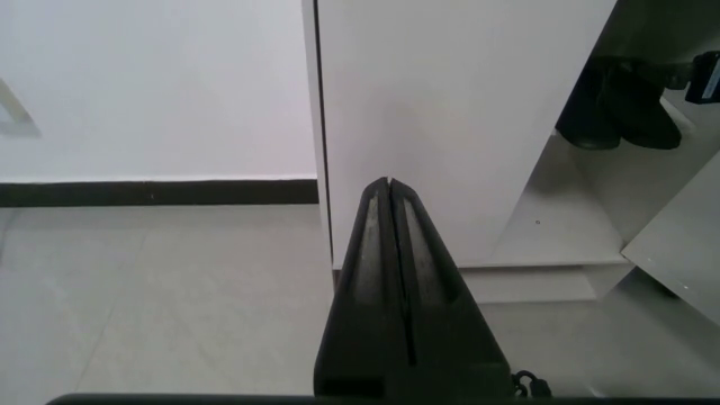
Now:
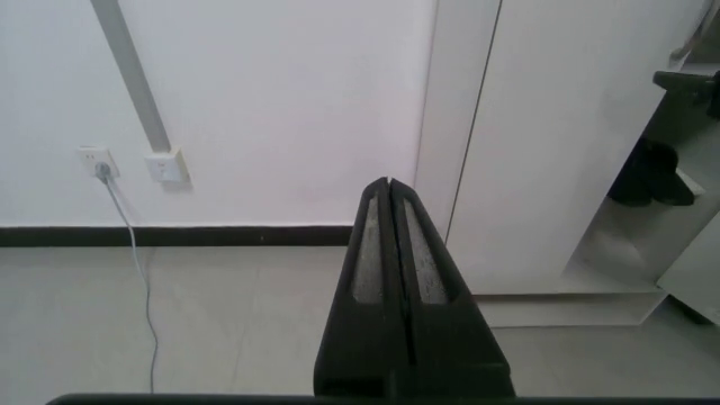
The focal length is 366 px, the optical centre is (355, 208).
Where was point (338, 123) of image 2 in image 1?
[202, 39]
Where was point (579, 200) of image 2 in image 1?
[508, 137]
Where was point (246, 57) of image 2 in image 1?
out of view
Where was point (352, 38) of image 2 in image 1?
out of view
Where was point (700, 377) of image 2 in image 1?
[669, 364]
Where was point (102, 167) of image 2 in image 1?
out of view
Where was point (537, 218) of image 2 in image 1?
[448, 165]
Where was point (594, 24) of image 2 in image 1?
out of view
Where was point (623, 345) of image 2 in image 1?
[581, 327]
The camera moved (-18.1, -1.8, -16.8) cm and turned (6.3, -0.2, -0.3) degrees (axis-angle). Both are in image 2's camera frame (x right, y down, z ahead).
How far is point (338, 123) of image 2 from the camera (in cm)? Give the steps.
Same point in image 1: (202, 39)
Lens distortion: small
Corrected for the turn = (202, 39) rotated by (-6.3, 0.2, 0.3) degrees = (211, 85)
Parallax in x = 211 - 338 = -127 px
Pixels from centre = 211 - 355 = -144 px
Depth = (focal length × move right - pixels from centre × move ahead) / parallax = (366 × (-18.1) - (-144) × (-16.8)) / (-127) = (-6624.6 - 2419.2) / (-127) = -9043.8 / (-127) = 71.2 cm
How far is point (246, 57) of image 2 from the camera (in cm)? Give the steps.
Same point in image 1: out of view, so can't triangulate
Depth ≈ 62.9 cm
